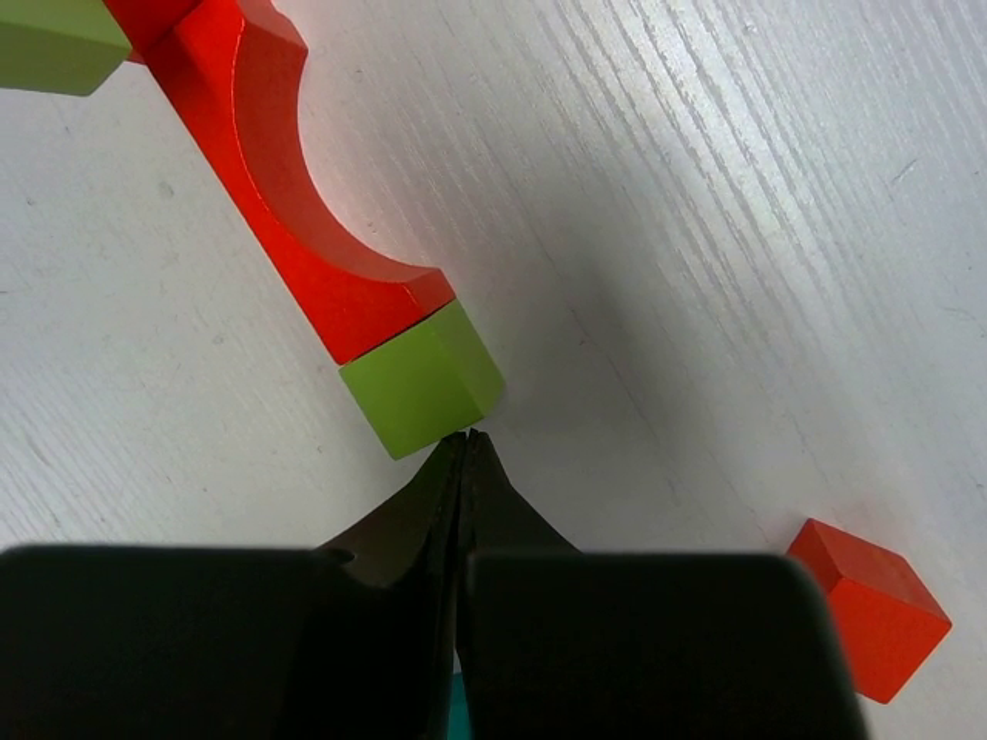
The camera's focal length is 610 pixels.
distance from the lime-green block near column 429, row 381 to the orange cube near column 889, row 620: 111 mm
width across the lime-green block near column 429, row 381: 33 mm
